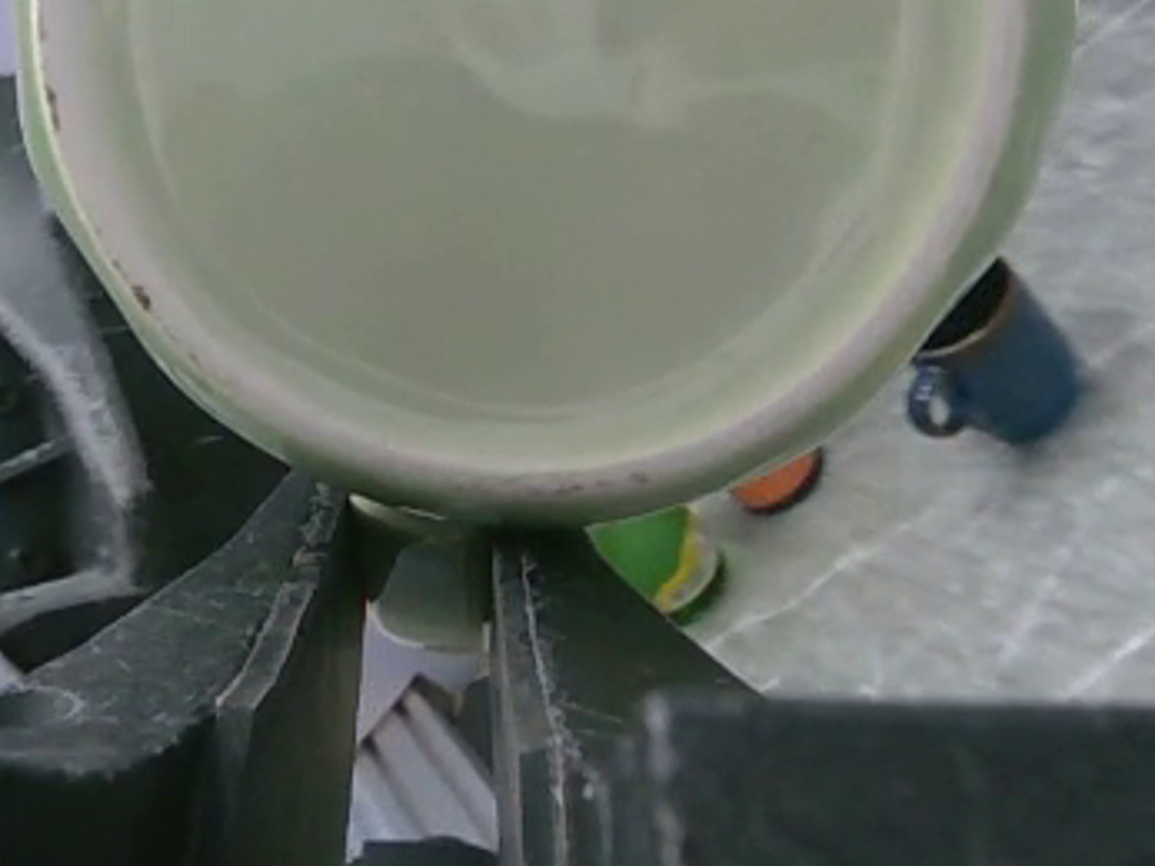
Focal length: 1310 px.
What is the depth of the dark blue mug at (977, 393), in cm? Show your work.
Real size: about 7.2 cm
Edge pixels: (937, 434), (1050, 321)
Apparent size = sqrt((1050 - 937)^2 + (434 - 321)^2) = 160 px
Distance = focal length * real size / apparent size = 1310 * 7.2 / 160 = 59.0 cm
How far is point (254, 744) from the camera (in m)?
0.070
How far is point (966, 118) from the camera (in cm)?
9.0
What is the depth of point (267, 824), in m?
0.074
